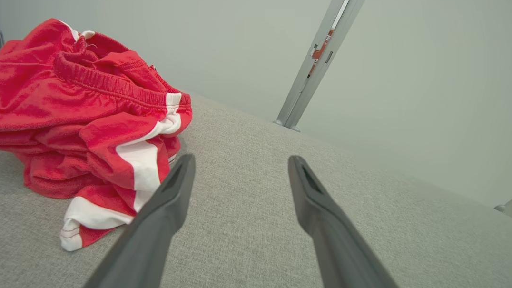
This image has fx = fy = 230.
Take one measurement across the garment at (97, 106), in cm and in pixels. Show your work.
Physical size ≈ 15.6 cm
Opposite edges: (23, 171), (146, 64)
Size in pixels = √((146 − 23)² + (171 − 64)²) = 163 px
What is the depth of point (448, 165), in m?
0.827
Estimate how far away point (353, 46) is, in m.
0.661
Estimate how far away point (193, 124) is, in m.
0.359
